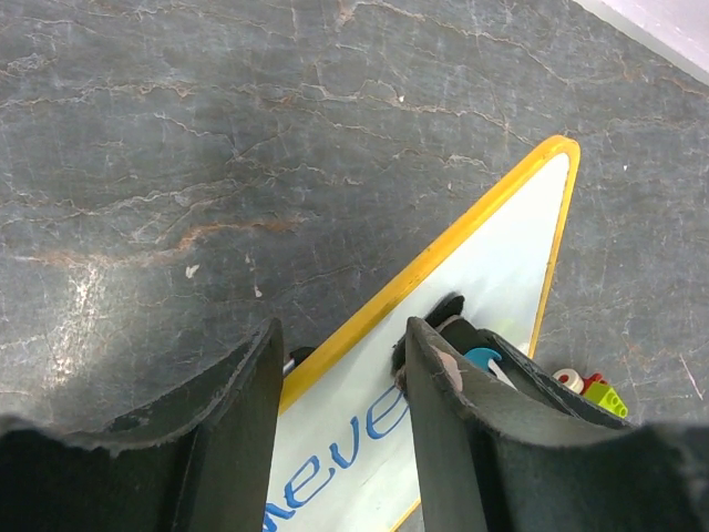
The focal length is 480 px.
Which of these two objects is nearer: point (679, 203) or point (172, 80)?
point (172, 80)

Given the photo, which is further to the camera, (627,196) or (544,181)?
(627,196)

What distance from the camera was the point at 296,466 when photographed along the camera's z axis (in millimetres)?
171

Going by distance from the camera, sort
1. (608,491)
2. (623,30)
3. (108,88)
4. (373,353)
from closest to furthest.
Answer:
(608,491)
(373,353)
(108,88)
(623,30)

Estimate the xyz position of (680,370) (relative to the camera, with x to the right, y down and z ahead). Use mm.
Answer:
(356, 114, 522)

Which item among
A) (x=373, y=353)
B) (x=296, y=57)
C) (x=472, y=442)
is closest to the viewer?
(x=472, y=442)

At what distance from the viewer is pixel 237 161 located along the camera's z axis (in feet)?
1.075

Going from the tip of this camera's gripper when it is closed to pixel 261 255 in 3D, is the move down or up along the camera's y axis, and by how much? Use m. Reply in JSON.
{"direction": "up", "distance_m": 0.027}

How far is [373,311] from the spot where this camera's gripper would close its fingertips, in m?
0.011

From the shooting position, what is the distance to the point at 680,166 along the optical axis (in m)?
0.505

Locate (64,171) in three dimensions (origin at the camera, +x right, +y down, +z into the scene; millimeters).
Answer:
(-177, -58, 288)

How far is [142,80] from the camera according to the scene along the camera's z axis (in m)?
0.302

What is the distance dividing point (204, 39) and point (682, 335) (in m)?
0.548

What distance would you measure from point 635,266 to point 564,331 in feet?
0.365

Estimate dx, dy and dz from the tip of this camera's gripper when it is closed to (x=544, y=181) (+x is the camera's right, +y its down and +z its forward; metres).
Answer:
(0.076, -0.051, 0.033)

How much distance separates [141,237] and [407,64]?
0.236m

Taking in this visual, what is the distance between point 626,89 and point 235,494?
1.724 feet

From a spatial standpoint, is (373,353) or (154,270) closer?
(373,353)

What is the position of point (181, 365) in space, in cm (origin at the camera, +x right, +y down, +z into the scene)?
(-11.7, 6.7, 32.0)

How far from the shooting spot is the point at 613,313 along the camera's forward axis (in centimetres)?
47.5

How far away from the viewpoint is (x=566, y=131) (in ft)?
1.445

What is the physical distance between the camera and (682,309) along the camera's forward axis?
0.518m

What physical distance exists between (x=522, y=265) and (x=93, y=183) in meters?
0.255

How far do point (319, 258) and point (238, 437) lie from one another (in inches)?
10.74

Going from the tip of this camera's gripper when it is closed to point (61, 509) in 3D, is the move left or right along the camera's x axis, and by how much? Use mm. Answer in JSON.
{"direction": "left", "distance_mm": 20}

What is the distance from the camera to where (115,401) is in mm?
305

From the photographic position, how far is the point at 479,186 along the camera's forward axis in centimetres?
40.6
